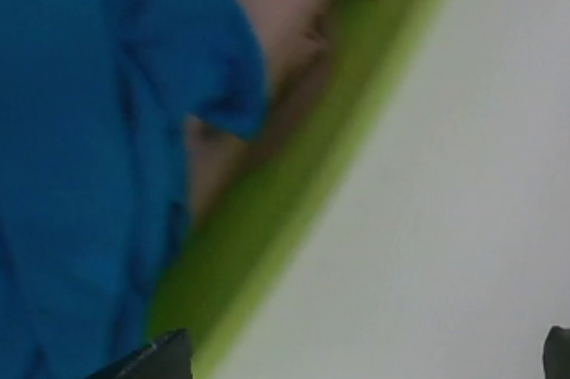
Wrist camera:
The sideways correction needed to align the end effector with the blue cloth at (30, 44) is 4 inches to the left.
The forward offset of the blue cloth at (30, 44) from the gripper's fingertips along the gripper's axis is 4 inches.
